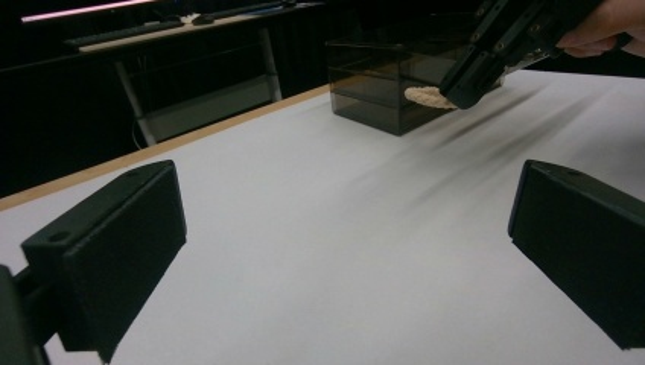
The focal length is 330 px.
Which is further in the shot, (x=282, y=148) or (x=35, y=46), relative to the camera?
(x=35, y=46)

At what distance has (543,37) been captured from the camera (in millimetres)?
212

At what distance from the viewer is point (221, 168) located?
0.39m

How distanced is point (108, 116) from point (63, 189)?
1468 mm

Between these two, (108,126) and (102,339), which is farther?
(108,126)

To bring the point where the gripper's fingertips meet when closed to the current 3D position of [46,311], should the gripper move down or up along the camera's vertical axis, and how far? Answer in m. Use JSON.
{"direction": "down", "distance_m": 0.020}

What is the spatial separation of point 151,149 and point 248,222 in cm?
28.8

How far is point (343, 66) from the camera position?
43.7 centimetres

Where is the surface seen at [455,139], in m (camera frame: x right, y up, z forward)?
(0.153, 0.050, 0.380)

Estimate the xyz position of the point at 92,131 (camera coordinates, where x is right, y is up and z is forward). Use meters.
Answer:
(-1.148, 0.255, 1.631)

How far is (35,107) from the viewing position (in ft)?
4.88

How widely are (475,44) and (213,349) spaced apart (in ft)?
0.93

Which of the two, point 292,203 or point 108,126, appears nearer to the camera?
point 292,203

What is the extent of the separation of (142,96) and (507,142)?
1774mm

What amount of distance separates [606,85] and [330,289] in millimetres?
506

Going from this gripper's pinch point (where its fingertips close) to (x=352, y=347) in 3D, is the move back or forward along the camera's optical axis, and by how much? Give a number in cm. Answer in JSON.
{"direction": "forward", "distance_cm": 7.3}

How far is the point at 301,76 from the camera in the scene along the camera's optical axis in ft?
7.32

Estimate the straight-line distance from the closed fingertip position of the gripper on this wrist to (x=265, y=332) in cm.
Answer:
13.3

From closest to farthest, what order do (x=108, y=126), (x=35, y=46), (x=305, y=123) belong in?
(x=305, y=123), (x=35, y=46), (x=108, y=126)

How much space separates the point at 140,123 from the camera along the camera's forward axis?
1.56 m

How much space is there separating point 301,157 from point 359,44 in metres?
0.15

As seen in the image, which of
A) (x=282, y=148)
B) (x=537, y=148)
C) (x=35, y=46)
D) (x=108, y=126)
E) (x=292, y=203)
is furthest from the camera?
(x=108, y=126)

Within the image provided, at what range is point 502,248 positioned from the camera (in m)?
0.23

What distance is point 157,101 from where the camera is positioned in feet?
5.72

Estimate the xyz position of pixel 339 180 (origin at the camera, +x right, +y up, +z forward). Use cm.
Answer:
(1.8, 0.3, 33.7)

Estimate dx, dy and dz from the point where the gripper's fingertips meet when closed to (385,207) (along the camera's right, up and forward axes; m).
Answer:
(0.045, -0.020, 0.177)

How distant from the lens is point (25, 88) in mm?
1449
